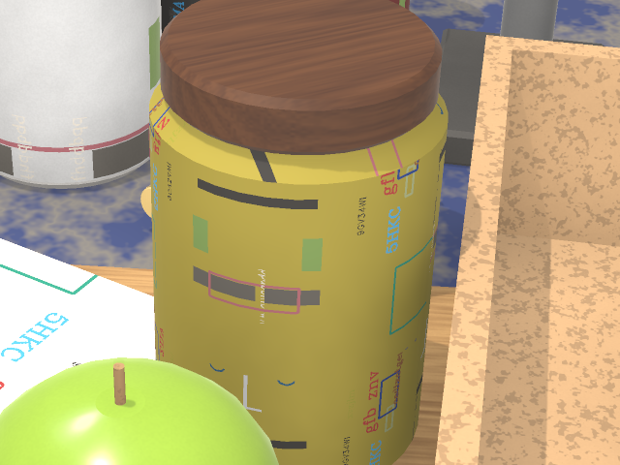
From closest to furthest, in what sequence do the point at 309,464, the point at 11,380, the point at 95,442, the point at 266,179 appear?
the point at 95,442
the point at 266,179
the point at 309,464
the point at 11,380

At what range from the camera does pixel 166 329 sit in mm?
392

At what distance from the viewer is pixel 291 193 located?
346 mm

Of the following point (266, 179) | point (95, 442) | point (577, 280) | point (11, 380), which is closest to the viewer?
point (95, 442)

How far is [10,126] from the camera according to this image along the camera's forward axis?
52.5 centimetres

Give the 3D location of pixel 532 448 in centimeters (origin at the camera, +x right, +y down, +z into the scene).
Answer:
(6.5, 6.3, 42.4)

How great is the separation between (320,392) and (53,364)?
0.358ft

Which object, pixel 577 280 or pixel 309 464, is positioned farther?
pixel 577 280

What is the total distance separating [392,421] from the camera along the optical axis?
40.0 cm

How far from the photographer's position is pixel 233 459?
326 millimetres

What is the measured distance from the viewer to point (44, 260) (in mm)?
500

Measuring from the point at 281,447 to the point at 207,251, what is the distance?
2.41 inches

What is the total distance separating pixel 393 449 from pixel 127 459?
0.369 feet

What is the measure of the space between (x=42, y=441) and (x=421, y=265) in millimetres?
112

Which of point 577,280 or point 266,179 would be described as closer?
point 266,179

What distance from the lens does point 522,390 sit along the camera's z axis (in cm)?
44.6

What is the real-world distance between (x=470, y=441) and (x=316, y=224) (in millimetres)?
67

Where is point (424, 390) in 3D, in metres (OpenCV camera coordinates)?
(0.035, 0.049, 0.448)

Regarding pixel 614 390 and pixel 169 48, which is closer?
pixel 169 48

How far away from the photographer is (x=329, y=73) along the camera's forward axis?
13.75 inches

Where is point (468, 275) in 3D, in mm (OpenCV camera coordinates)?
(40, 11, 369)

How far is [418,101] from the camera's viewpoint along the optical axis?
13.86 inches

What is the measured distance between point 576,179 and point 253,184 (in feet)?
0.62
